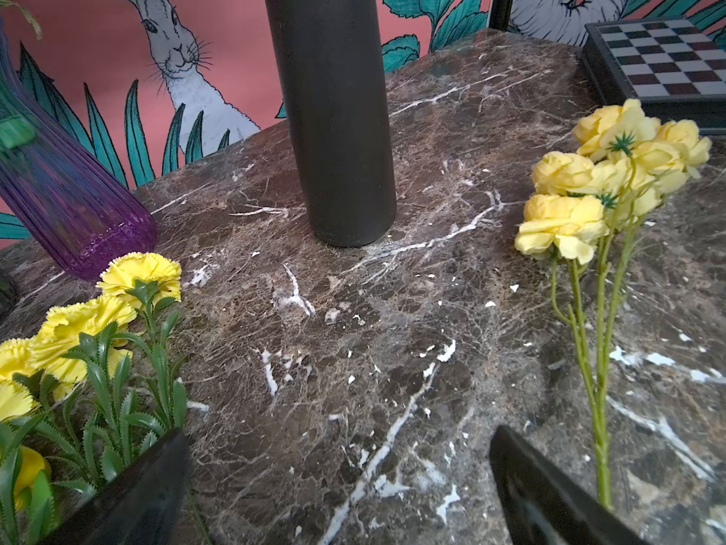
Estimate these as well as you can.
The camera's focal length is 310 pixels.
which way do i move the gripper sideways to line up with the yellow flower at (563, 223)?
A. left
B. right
B
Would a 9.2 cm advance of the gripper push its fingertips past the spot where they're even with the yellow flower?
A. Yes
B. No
B
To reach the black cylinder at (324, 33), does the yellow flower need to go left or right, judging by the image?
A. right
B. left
B
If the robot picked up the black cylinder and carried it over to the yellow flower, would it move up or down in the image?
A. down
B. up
A
